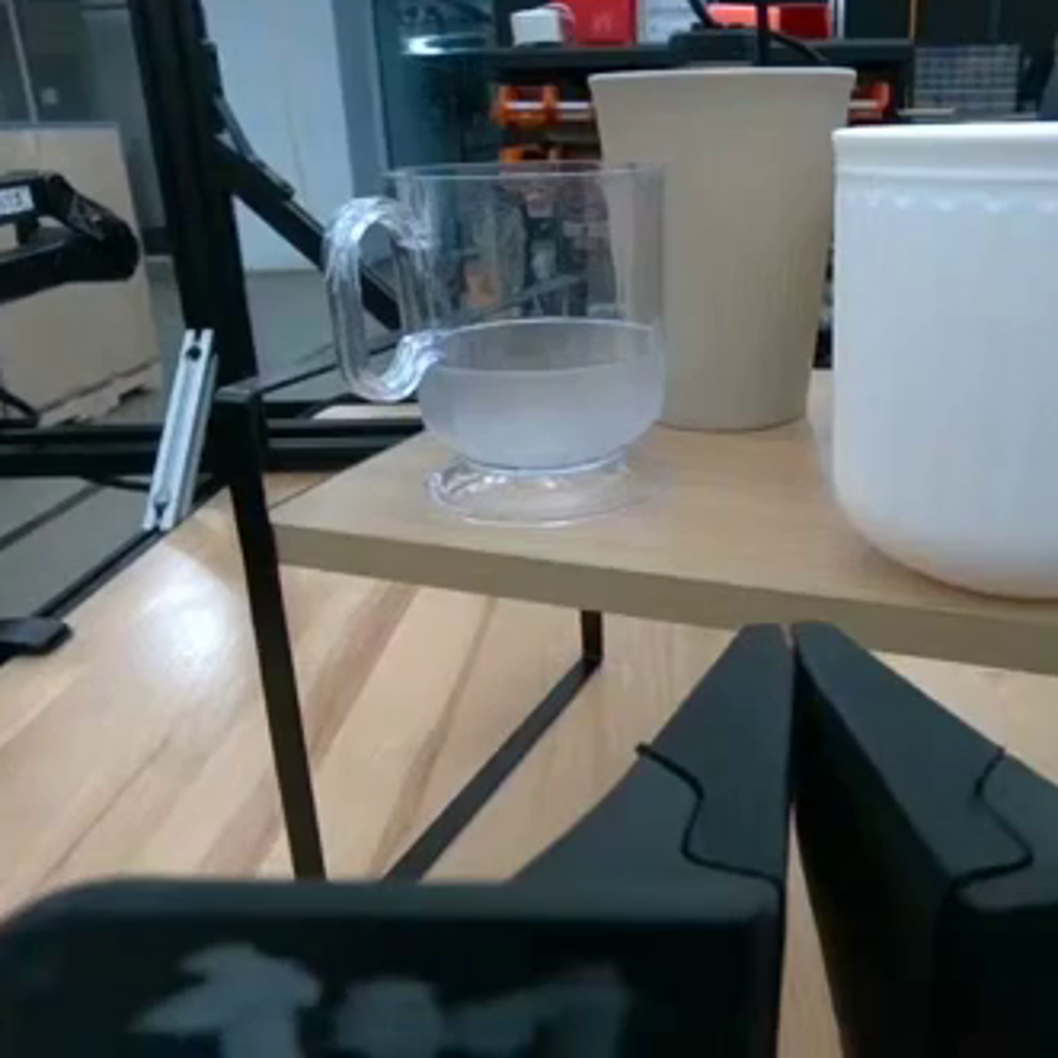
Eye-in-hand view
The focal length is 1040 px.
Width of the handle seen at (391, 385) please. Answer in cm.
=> The physical width of the handle seen at (391, 385) comes out to 2.1cm.
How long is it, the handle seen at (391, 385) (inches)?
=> Along its longest axis, the handle seen at (391, 385) measures 1.8in.
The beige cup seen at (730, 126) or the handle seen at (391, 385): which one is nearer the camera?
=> From the camera's viewpoint, the closer of the beige cup seen at (730, 126) and the handle seen at (391, 385) is the handle.
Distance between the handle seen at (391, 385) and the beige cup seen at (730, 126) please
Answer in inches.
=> Measured point to point, the handle seen at (391, 385) and the beige cup seen at (730, 126) are 4.8in apart.
